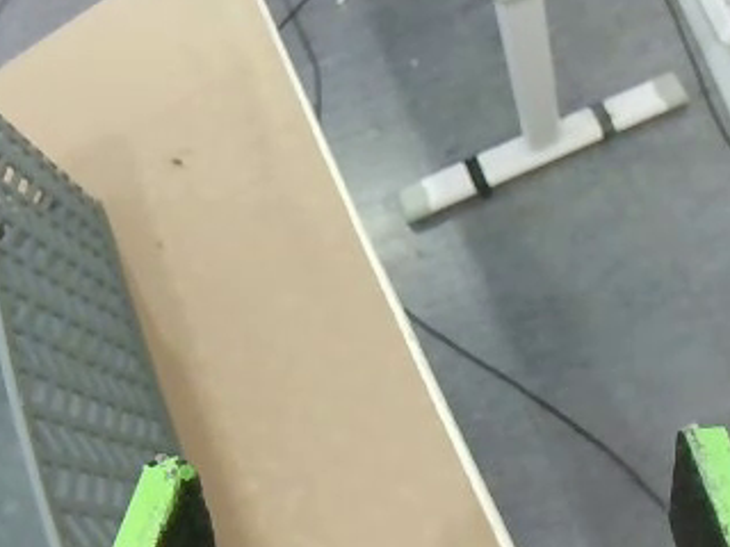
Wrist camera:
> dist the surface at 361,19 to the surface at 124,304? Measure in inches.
49.5
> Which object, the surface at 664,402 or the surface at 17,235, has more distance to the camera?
surface at 664,402
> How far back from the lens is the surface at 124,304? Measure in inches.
15.3
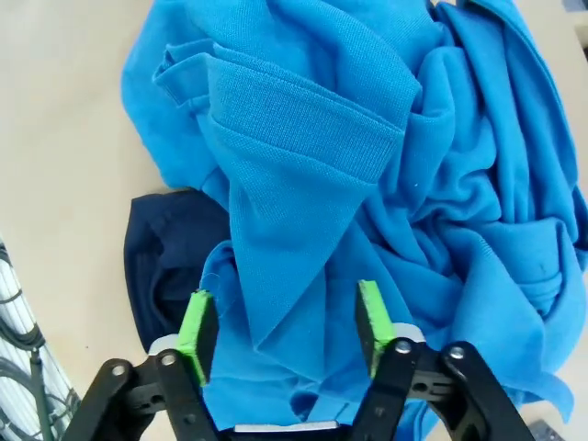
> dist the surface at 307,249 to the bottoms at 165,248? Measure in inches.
4.1
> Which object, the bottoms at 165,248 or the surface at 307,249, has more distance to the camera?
bottoms at 165,248
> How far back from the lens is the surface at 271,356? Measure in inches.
5.5
